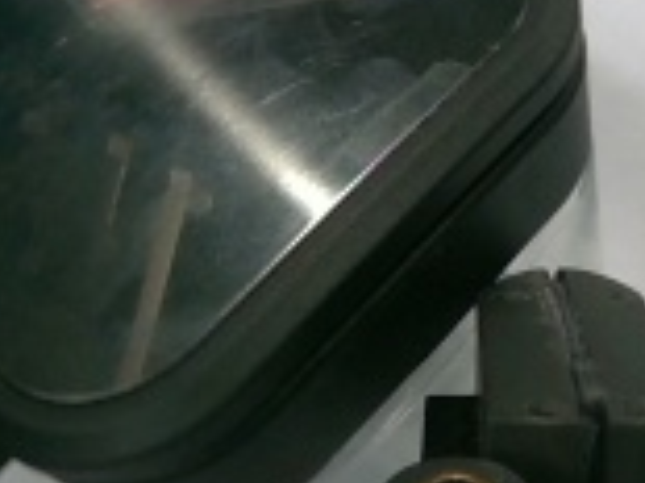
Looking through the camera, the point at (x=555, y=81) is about 92 mm away.
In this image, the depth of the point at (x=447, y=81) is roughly 93 mm.
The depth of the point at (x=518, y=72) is 92 mm.
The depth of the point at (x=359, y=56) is 97 mm.
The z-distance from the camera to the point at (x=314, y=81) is 97 mm.
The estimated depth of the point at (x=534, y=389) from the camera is 79 mm.
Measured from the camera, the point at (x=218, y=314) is 101 mm away.
